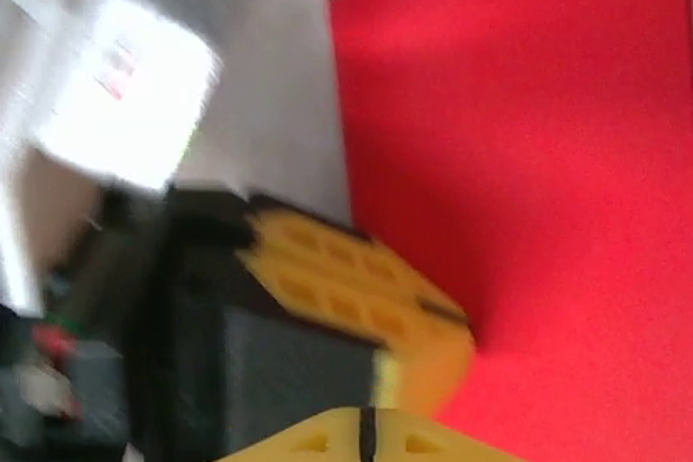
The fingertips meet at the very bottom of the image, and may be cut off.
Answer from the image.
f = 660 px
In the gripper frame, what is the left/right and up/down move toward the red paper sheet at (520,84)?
39 mm to the right, 25 mm up
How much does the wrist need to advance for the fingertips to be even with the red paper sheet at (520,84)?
about 95 mm
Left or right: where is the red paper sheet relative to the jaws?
right
